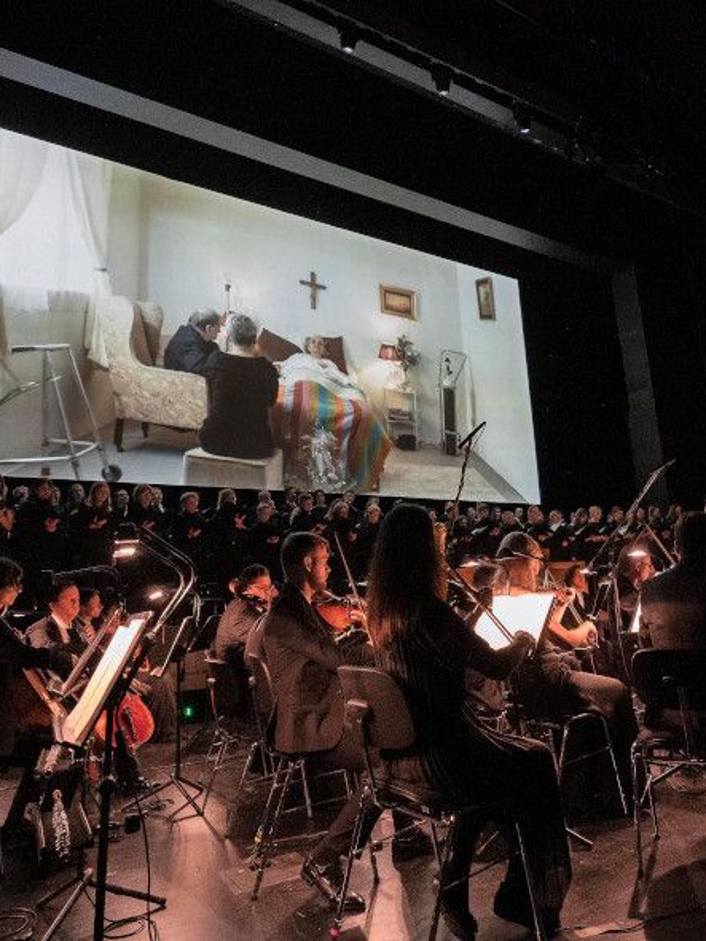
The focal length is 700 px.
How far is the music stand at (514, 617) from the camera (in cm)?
334.2
